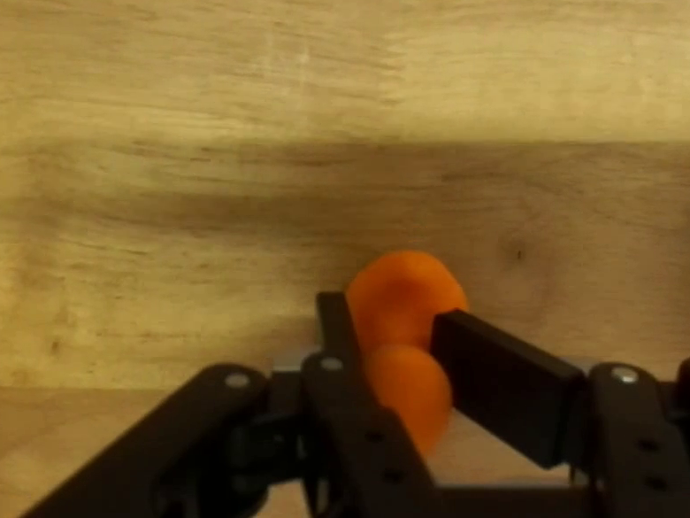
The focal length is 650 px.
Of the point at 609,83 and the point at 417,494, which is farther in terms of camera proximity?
the point at 609,83

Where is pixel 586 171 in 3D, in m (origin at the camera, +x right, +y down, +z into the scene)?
(0.067, -0.024, 0.190)

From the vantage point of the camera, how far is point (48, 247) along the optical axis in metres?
0.19

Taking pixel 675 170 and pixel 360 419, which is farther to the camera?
pixel 675 170

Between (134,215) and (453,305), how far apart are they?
94mm

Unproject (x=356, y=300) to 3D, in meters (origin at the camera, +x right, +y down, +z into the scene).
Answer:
(0.003, 0.011, 0.172)

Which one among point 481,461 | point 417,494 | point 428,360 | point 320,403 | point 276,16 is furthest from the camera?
point 481,461

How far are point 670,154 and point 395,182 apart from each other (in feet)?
0.25

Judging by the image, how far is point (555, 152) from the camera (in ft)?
0.62

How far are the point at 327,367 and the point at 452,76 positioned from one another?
9.7 cm

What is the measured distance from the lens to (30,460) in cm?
20.0

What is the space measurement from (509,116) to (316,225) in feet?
0.20

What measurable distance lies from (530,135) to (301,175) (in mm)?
65

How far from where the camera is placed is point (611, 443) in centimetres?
10.1

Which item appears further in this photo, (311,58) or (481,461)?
(481,461)

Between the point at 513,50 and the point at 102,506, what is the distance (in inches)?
6.08

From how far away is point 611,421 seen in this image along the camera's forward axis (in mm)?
108

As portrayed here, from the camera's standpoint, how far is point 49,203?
7.27 inches

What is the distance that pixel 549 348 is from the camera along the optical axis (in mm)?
200

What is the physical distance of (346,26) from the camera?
18.0 centimetres

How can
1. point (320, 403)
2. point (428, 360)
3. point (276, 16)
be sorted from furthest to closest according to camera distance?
point (276, 16), point (428, 360), point (320, 403)

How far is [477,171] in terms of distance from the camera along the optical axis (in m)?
0.19

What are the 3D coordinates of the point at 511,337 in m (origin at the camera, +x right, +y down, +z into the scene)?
(0.035, 0.017, 0.144)
